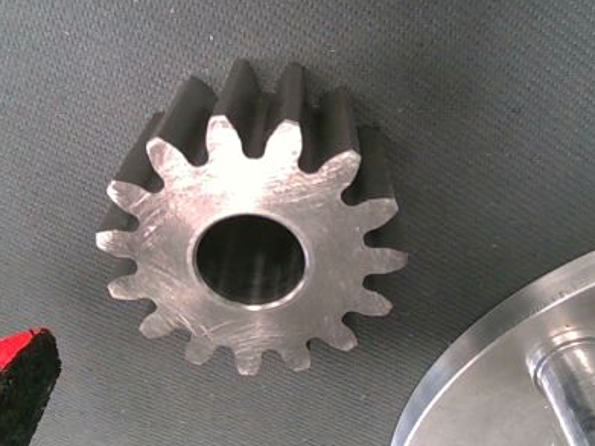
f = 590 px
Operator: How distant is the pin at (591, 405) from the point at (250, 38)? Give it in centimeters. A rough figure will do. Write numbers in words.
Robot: Eight centimetres.
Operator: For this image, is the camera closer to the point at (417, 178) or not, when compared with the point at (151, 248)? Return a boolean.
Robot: False
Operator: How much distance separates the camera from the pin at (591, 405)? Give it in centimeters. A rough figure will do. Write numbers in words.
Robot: Ten centimetres.
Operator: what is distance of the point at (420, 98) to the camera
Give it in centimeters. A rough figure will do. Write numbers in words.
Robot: Nine centimetres.
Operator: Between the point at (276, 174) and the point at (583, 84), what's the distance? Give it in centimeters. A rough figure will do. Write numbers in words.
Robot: Five centimetres.
